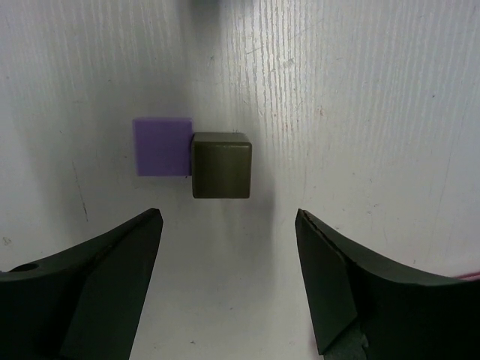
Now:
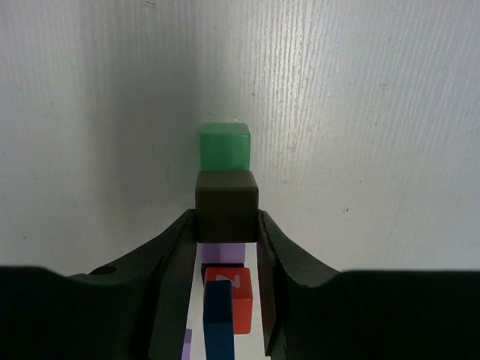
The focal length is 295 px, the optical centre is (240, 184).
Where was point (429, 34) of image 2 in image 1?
out of view
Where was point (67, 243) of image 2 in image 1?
out of view
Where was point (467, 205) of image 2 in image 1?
out of view
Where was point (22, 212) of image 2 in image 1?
out of view
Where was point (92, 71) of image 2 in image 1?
out of view
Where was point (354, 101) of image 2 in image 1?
out of view
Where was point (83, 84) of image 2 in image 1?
out of view
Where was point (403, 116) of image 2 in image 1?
out of view
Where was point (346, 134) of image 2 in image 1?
out of view
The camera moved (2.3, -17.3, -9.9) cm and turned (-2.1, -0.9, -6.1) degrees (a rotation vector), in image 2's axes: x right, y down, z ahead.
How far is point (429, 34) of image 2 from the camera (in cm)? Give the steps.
Match in image 1: out of view, so can't triangulate
Depth by eye ≈ 17.8 cm
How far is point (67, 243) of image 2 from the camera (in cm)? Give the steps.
Match in image 1: out of view, so can't triangulate
Depth by eye ≈ 22.1 cm
